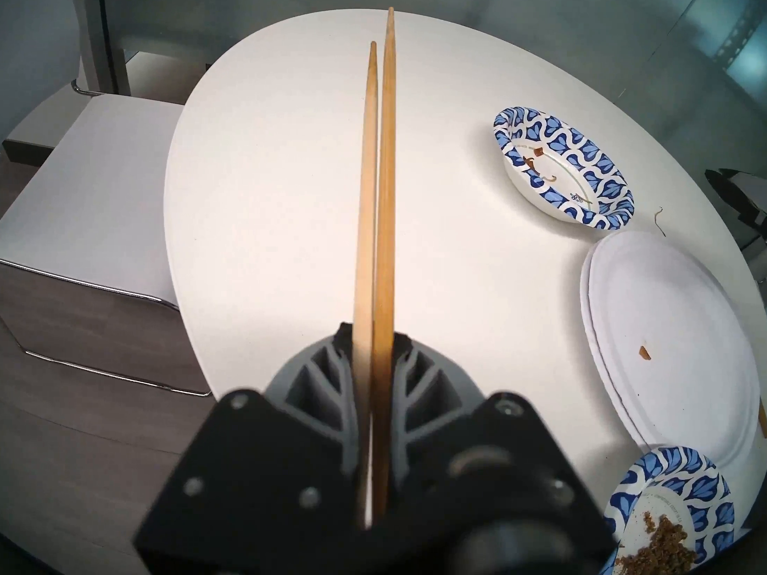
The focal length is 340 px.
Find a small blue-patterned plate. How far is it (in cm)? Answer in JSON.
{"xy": [676, 482], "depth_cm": 18.3}
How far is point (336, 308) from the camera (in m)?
0.221
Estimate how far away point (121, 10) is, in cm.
68.7
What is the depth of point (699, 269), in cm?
33.0
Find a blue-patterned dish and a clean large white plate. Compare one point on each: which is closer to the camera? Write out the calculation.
Blue-patterned dish: pixel (564, 175), depth ≈ 41.2 cm
Clean large white plate: pixel (654, 300), depth ≈ 30.3 cm
Comparison: 30.3 < 41.2
Closer: clean large white plate
